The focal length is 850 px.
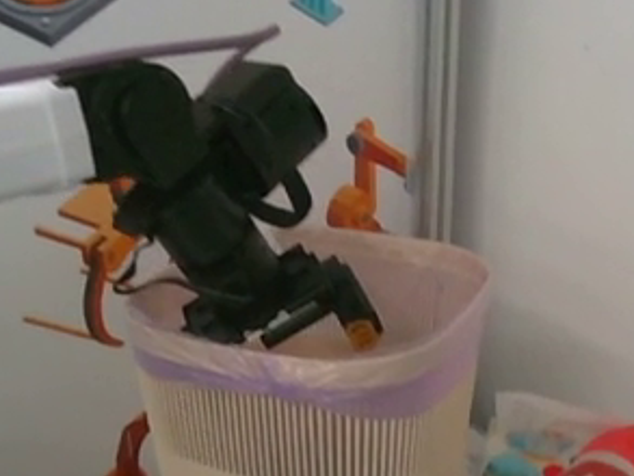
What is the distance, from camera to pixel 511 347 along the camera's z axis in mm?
1007

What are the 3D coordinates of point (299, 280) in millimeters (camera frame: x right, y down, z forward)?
(-11, 29, 573)

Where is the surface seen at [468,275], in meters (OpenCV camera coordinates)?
(0.120, 0.031, 0.675)

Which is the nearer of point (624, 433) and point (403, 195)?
point (624, 433)

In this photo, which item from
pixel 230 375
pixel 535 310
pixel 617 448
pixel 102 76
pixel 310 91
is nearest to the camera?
pixel 102 76

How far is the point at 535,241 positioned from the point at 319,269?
0.440 m

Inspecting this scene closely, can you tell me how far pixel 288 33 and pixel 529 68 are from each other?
0.846 feet

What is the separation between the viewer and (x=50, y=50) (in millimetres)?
744

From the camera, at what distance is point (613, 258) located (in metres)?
0.854

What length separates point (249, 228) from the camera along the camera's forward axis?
0.543m

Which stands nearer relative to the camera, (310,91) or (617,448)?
(617,448)

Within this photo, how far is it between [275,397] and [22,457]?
40.1cm

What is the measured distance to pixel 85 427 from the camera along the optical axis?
844mm

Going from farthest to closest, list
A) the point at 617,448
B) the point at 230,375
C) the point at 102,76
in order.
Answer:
the point at 617,448 → the point at 230,375 → the point at 102,76

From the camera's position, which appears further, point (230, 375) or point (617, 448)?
point (617, 448)

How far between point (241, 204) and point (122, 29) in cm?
30.6

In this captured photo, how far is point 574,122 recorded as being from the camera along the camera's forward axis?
87.5cm

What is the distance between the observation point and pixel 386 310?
74.2 centimetres

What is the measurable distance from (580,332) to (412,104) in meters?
0.309

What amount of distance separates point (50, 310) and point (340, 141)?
345mm

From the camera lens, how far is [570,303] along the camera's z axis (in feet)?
3.006

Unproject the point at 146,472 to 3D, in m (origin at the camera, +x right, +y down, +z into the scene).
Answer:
(-0.182, 0.251, 0.892)

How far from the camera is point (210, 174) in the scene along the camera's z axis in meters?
0.514
